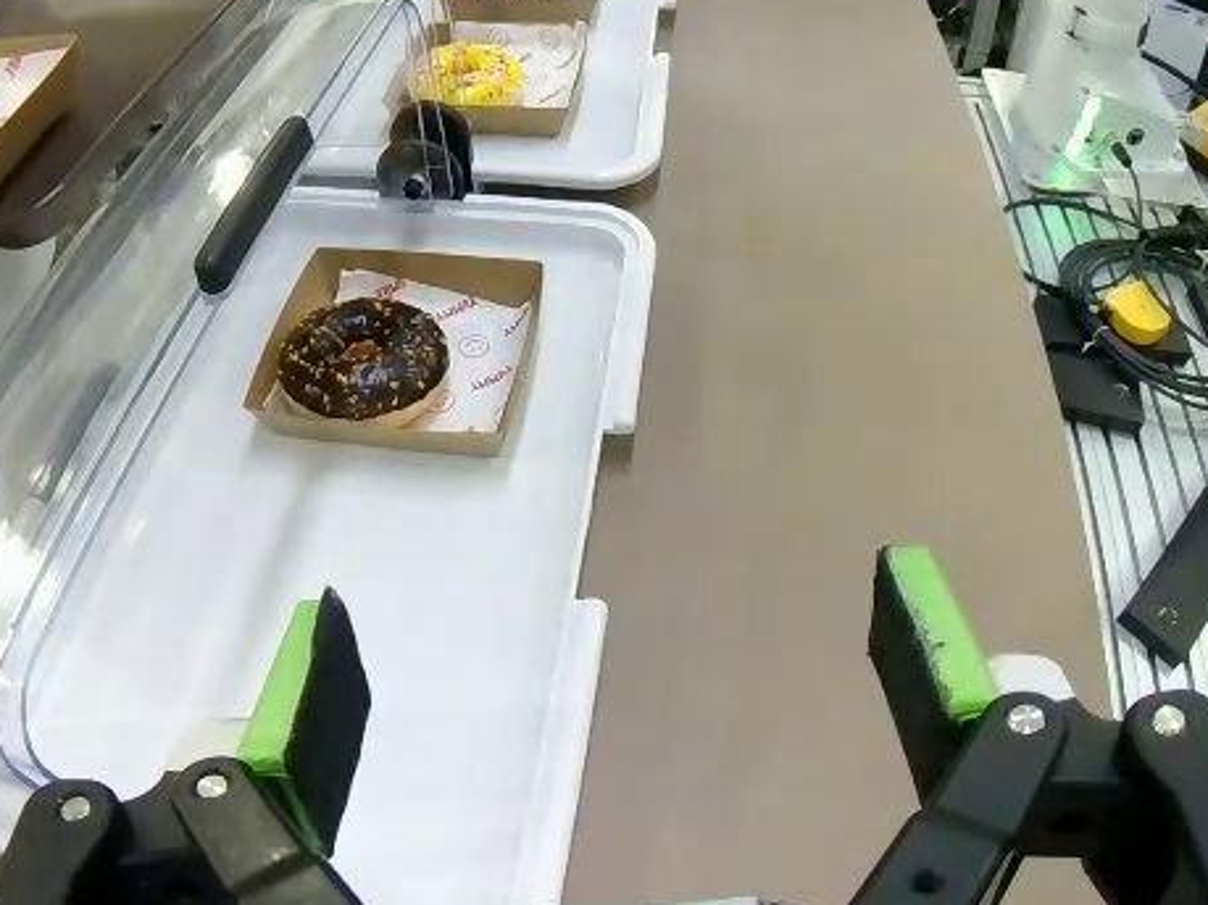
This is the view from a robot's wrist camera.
Q: 14 centimeters wide hole, the chocolate donut at pixel [361, 359] pass or not
a: No
b: Yes
A: b
Q: Find the real distance, not the image one, between the chocolate donut at pixel [361, 359] and the brown card box at pixel [496, 280].
a: 4.8 centimeters
b: 20.0 centimeters
c: 2.3 centimeters
d: 9.7 centimeters
A: d
